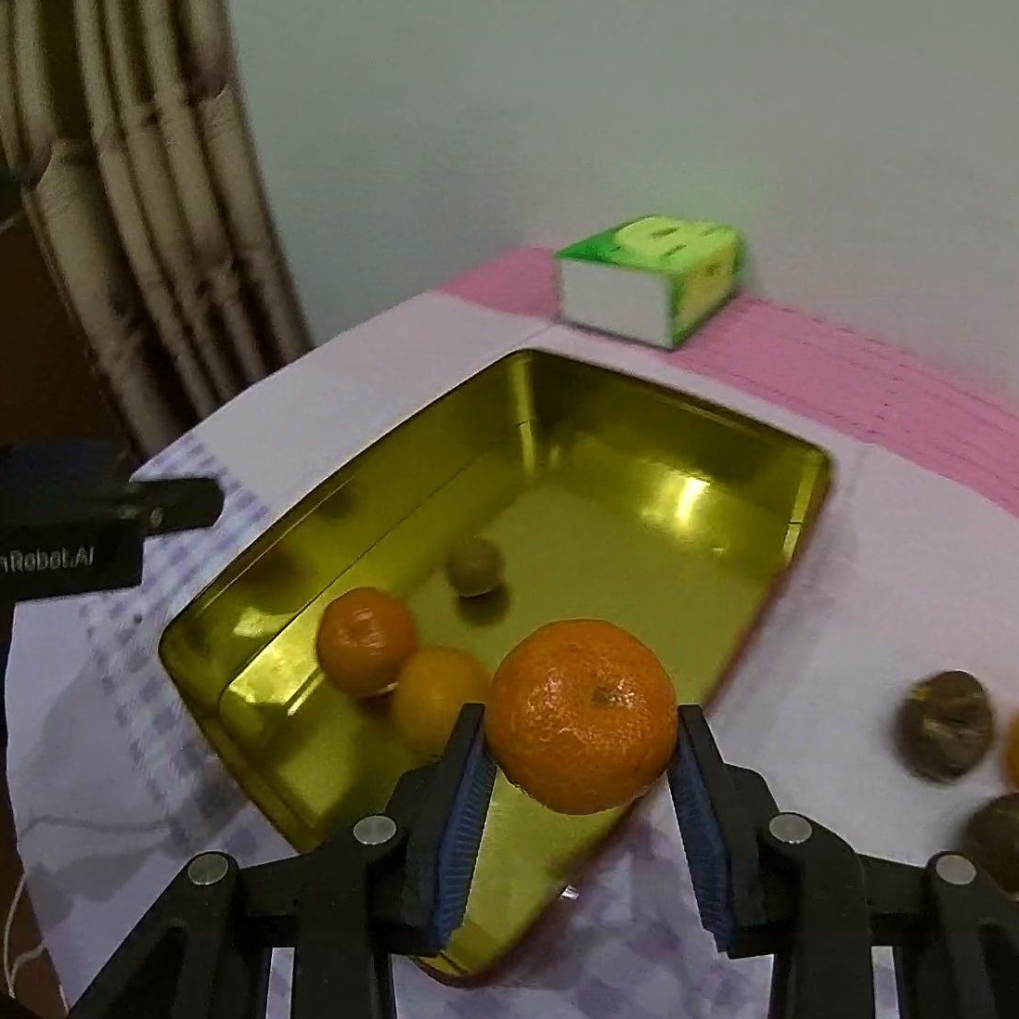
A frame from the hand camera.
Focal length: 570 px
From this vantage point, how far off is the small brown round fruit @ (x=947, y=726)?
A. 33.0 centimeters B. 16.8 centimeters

B.

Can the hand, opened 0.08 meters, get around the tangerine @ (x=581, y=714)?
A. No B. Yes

B.

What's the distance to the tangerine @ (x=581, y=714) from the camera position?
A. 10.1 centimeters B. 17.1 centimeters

A.

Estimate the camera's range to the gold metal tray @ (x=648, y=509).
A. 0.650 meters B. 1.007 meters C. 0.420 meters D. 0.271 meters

D.

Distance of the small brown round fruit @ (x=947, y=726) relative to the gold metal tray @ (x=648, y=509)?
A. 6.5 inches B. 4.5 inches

A.

